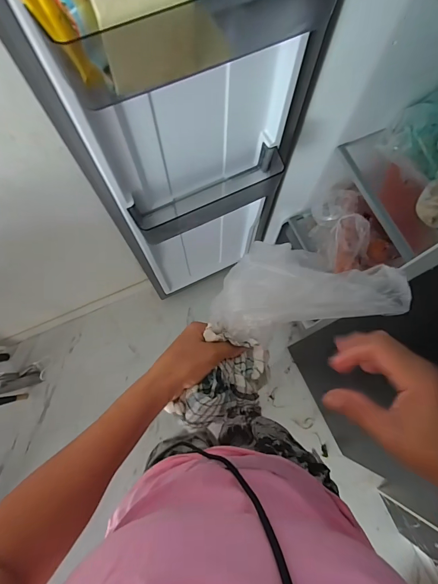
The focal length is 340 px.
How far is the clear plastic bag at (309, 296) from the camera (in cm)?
36.3
